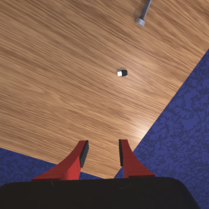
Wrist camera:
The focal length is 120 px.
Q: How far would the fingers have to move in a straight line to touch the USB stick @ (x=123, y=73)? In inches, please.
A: about 11.1 inches
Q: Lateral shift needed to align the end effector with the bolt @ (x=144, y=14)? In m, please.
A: 0.087 metres to the right
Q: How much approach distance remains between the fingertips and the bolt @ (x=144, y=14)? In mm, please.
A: about 241 millimetres
